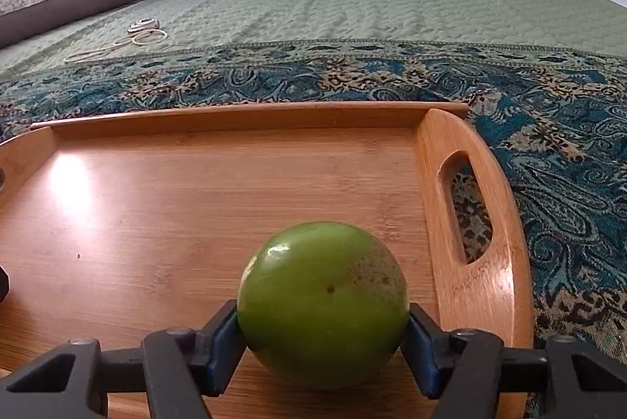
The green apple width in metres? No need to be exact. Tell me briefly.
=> The green apple is approximately 0.05 m in width.
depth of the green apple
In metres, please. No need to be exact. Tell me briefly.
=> From where the picture was taken, the green apple is about 0.11 m away.
